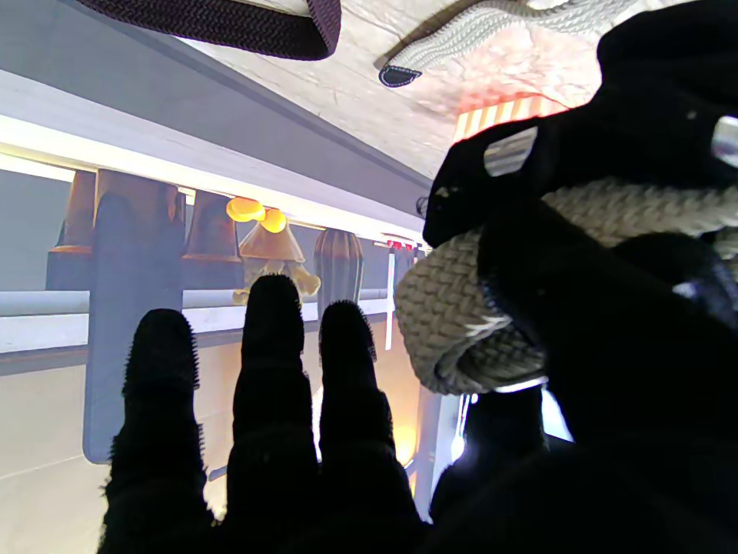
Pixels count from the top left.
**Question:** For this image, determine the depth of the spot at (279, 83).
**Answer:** Maybe 0.446 metres.

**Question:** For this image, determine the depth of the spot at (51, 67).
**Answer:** Maybe 0.301 metres.

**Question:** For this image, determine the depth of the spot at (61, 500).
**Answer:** Maybe 0.334 metres.

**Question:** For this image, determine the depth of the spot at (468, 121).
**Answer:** Maybe 0.442 metres.

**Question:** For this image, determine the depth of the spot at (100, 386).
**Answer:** Maybe 0.353 metres.

